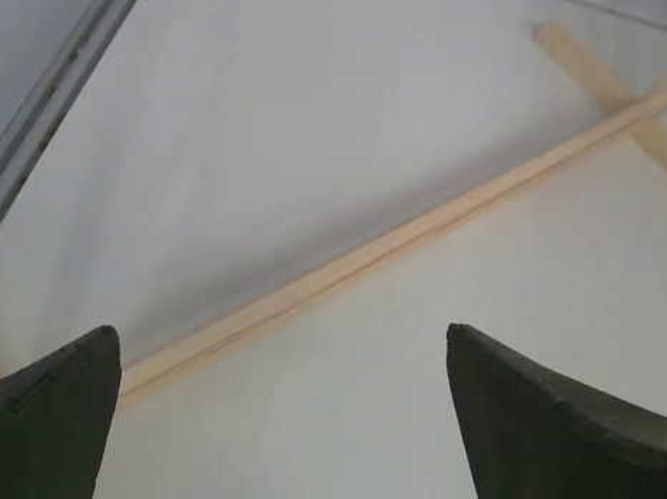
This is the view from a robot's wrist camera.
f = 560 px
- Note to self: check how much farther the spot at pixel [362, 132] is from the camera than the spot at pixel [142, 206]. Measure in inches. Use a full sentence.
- The spot at pixel [362, 132] is farther from the camera than the spot at pixel [142, 206] by 3.1 inches.
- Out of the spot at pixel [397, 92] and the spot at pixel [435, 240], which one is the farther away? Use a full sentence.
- From the camera's viewpoint, the farther of the spot at pixel [397, 92] and the spot at pixel [435, 240] is the spot at pixel [397, 92].
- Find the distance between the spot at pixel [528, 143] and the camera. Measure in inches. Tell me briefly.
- The depth of the spot at pixel [528, 143] is 20.8 inches.
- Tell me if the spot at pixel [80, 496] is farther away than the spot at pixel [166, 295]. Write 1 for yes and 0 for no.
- 0
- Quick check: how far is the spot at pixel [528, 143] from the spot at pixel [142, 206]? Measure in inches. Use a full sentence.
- The spot at pixel [142, 206] lies at a distance from the spot at pixel [528, 143] of about 13.7 inches.
